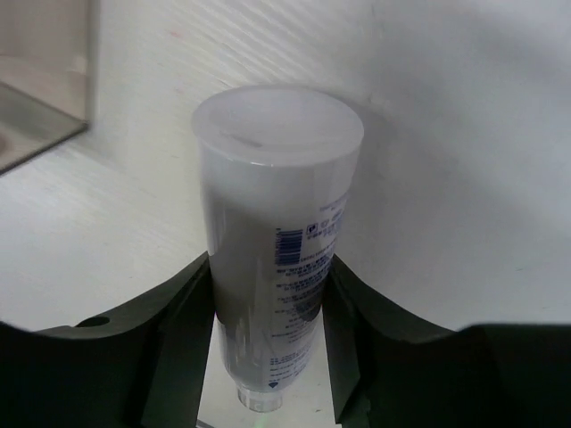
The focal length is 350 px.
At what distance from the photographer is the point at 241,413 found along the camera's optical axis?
0.290 meters

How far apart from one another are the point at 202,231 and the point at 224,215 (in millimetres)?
91

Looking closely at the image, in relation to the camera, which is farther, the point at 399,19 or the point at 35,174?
the point at 35,174

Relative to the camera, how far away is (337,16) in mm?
115

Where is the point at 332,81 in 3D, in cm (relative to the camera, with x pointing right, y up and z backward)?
(1.7, 5.0, -12.7)

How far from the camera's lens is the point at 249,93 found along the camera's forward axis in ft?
0.407

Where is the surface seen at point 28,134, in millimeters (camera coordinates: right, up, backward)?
(-109, 36, -147)

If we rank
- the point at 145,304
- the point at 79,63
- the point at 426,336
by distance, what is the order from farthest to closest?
1. the point at 79,63
2. the point at 145,304
3. the point at 426,336

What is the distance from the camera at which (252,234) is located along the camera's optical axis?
0.320 ft

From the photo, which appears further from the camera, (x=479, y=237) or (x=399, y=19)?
(x=479, y=237)

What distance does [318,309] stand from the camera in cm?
13.4

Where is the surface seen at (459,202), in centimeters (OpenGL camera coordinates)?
(7.1, 0.7, -14.2)

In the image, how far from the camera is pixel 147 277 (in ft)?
0.714

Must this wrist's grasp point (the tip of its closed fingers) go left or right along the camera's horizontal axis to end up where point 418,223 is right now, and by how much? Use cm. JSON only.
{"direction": "right", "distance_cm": 6.4}

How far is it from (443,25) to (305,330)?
0.115 meters

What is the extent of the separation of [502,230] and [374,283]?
0.062 meters

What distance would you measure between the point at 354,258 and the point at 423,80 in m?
0.085

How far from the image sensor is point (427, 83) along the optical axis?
12.0cm

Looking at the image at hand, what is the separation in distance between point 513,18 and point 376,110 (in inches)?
1.88

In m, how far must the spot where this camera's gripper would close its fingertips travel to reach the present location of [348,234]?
0.039

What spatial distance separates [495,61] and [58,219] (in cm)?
23.1

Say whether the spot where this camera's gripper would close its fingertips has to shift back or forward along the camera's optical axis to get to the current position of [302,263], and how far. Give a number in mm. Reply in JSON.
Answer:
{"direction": "back", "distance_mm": 42}

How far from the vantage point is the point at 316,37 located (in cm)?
12.1

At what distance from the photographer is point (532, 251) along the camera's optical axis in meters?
0.146

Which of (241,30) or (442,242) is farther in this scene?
(442,242)

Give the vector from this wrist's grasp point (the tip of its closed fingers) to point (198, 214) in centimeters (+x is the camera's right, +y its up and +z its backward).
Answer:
(-3.8, 1.9, -3.0)

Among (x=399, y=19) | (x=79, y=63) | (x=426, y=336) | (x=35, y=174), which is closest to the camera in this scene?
(x=426, y=336)
